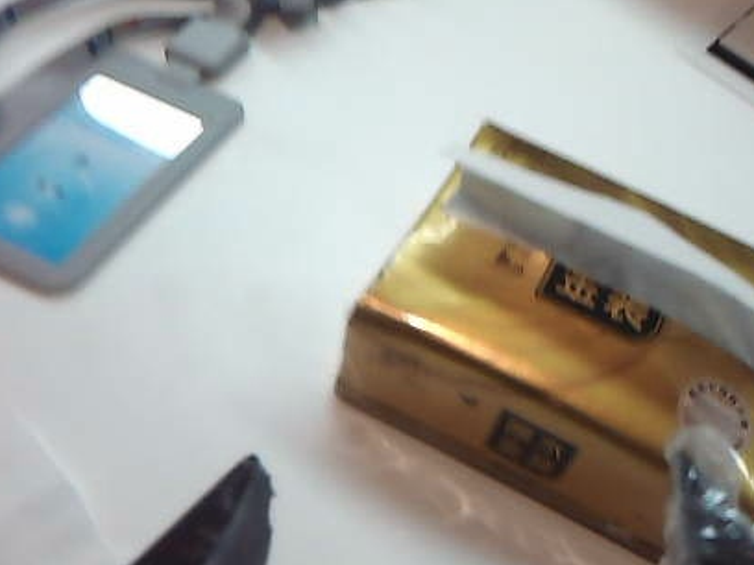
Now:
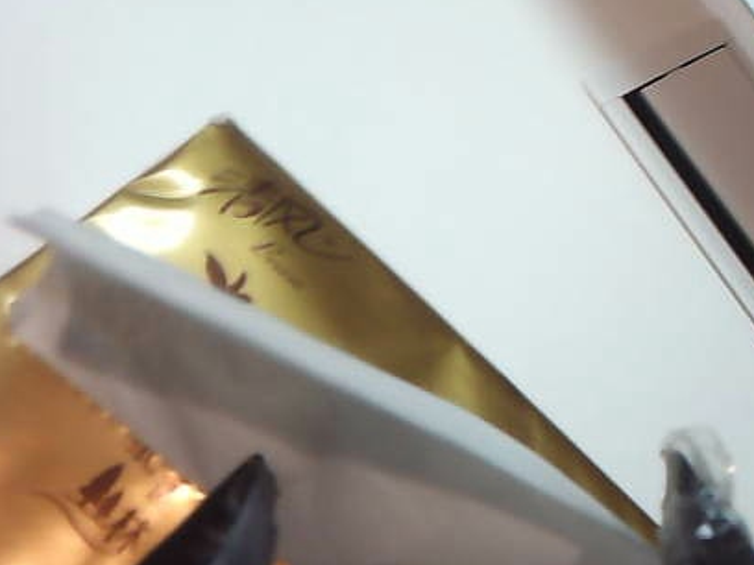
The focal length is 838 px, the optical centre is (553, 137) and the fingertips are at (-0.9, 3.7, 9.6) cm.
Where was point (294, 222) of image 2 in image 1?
[534, 154]
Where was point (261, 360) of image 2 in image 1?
[547, 212]
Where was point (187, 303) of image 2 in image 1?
[512, 187]
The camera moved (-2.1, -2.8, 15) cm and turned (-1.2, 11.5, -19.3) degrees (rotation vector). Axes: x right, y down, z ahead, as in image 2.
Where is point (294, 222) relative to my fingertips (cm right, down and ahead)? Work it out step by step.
Same point in image 1: (534, 154)
Lens distortion: small
Without the rotation = (534, 154) rotated by (1.2, -11.5, 19.3) degrees = (364, 101)
Shift in y = 101 - 222 = -121 px
Pixels from centre = 101 - 137 = -36 px
Depth = (focal length × move down - pixels from centre × move ahead) / shift = (838 × (-2.8) - (-36) × 15) / (-121) = (-2346.4 - (-540)) / (-121) = -1806.4 / (-121) = 14.9 cm
Right of the camera = (x - centre x) × depth / focal length = (294 - 553) × 14.9 / 838 = -4.6 cm
Down from the camera = (y - centre y) × depth / focal length = (222 - 137) × 14.9 / 838 = 1.5 cm
Offset = (right, down, depth) - fingertips = (-4.6, 1.5, 14.9) - (-0.9, 3.7, 9.6) = (-3.7, -2.2, 5.3) cm
Would the fingertips close on that exact spot? no
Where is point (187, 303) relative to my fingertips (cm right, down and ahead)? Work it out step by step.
Same point in image 1: (512, 187)
Lens distortion: small
Without the rotation = (512, 187) rotated by (1.2, -11.5, 19.3) degrees = (331, 125)
Shift in y = 125 - 303 = -178 px
Pixels from centre = 125 - 137 = -12 px
Depth = (focal length × move down - pixels from centre × move ahead) / shift = (838 × (-2.8) - (-12) × 15) / (-178) = (-2346.4 - (-180)) / (-178) = -2166.4 / (-178) = 12.2 cm
Right of the camera = (x - centre x) × depth / focal length = (187 - 553) × 12.2 / 838 = -5.3 cm
Down from the camera = (y - centre y) × depth / focal length = (303 - 137) × 12.2 / 838 = 2.4 cm
Offset = (right, down, depth) - fingertips = (-5.3, 2.4, 12.2) - (-0.9, 3.7, 9.6) = (-4.4, -1.3, 2.6) cm
Would the fingertips close on that exact spot? no
